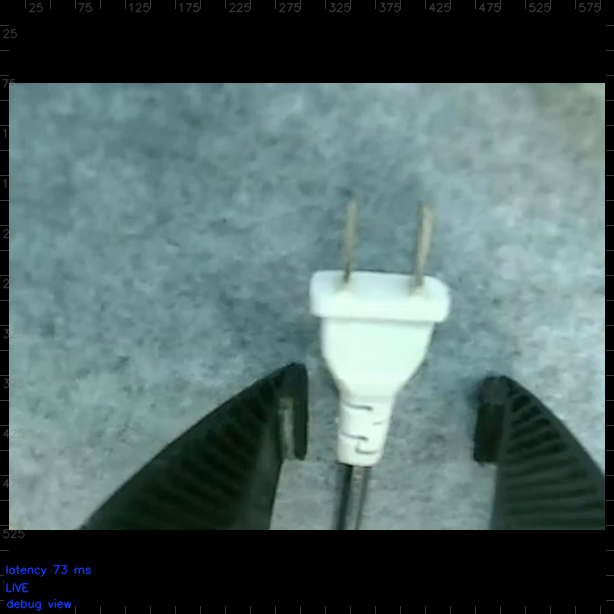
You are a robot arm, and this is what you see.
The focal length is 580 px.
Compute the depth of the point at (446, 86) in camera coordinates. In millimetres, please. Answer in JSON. {"estimate_mm": 79}
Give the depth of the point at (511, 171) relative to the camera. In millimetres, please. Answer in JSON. {"estimate_mm": 84}
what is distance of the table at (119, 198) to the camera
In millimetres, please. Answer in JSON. {"estimate_mm": 91}
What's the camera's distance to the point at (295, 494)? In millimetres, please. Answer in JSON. {"estimate_mm": 119}
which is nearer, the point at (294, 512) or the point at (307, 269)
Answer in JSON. {"estimate": "point at (307, 269)"}
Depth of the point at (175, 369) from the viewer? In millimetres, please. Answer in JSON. {"estimate_mm": 106}
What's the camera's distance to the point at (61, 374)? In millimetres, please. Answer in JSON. {"estimate_mm": 108}
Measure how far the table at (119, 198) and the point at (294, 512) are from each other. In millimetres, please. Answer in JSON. {"estimate_mm": 71}
